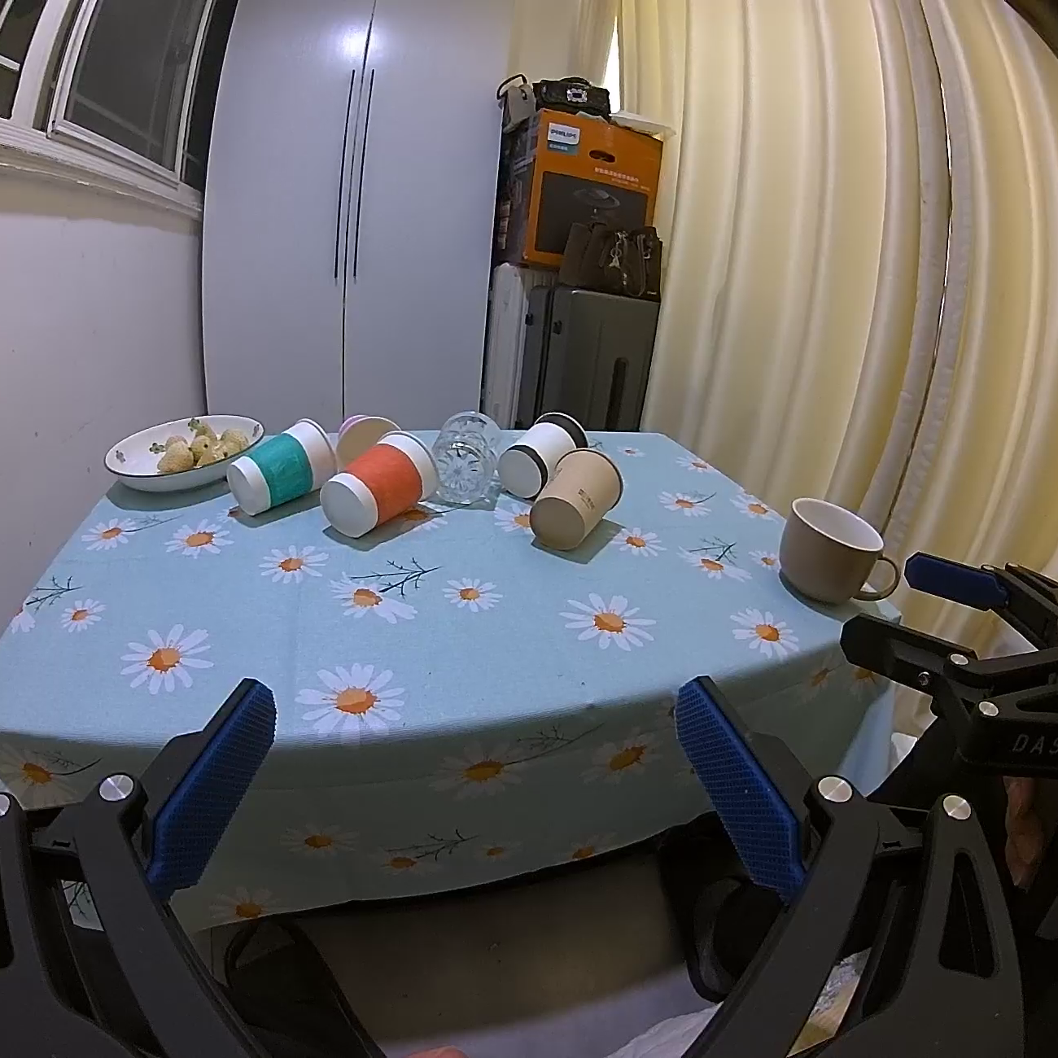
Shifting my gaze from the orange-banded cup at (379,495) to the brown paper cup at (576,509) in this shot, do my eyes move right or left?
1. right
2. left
1
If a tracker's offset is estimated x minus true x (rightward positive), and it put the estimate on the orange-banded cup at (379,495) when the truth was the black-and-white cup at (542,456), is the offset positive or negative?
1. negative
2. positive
1
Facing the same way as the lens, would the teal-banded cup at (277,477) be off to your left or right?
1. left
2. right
1
